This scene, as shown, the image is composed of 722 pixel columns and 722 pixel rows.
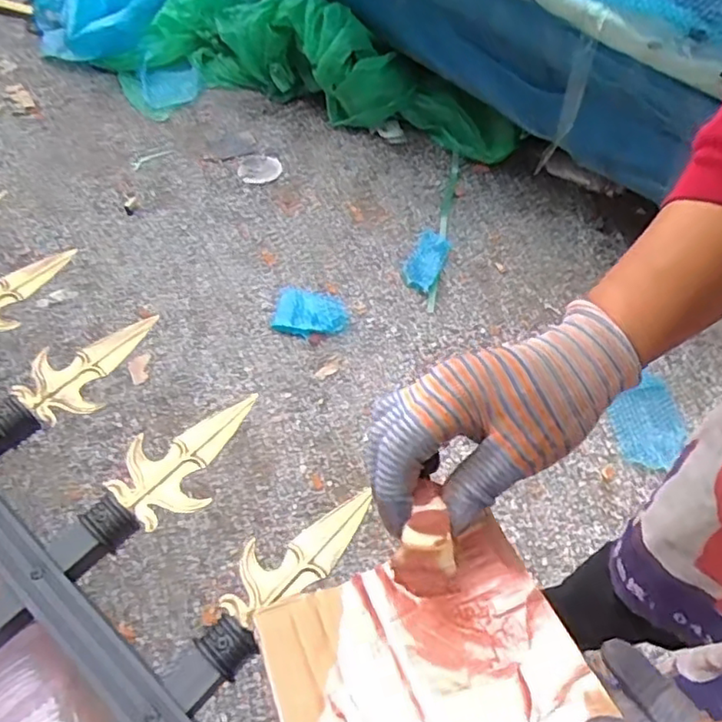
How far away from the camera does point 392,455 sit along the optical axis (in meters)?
0.299

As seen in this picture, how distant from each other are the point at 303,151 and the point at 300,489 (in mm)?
996

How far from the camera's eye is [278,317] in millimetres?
1320

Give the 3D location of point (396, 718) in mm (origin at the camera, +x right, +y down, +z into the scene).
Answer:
(18, 180, 310)

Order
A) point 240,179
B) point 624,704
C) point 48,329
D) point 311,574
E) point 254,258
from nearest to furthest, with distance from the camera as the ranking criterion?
1. point 624,704
2. point 311,574
3. point 48,329
4. point 254,258
5. point 240,179

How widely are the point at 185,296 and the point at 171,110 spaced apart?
0.682m

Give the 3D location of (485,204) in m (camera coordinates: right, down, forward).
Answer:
(0.321, -0.405, 1.594)

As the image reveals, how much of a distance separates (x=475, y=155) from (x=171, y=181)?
80.7cm

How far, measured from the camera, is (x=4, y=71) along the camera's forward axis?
5.808ft

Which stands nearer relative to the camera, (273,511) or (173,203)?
(273,511)

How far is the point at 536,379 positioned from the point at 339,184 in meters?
1.401

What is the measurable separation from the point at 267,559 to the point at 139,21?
5.228ft

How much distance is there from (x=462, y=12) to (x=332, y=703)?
1331 millimetres

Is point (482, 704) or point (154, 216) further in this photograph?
point (154, 216)

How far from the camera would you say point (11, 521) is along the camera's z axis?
46.3 centimetres

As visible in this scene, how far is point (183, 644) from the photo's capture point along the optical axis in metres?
0.999

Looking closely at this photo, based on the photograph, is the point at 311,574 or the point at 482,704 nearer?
the point at 482,704

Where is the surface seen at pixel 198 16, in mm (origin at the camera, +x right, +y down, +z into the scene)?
(-478, -1015, 1813)

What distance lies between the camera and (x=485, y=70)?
55.67 inches

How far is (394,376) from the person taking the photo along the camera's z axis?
1.298m

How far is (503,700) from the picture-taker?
31.2 centimetres

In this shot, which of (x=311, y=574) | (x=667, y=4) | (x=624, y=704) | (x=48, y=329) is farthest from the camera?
(x=48, y=329)

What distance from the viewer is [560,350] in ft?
1.022
